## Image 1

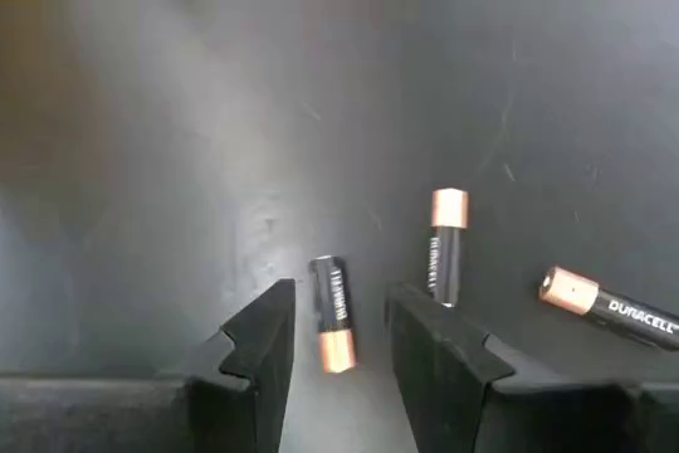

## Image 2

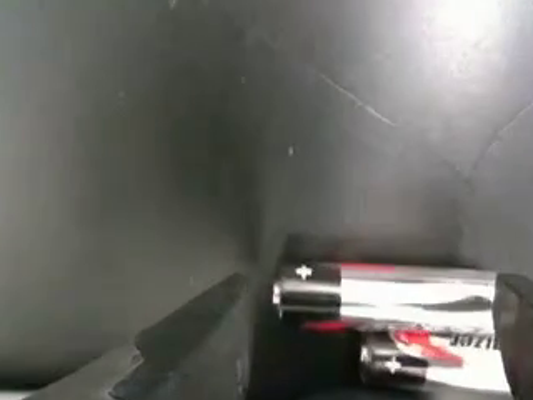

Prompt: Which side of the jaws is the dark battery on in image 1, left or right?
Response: right

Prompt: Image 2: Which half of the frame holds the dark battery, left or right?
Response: right

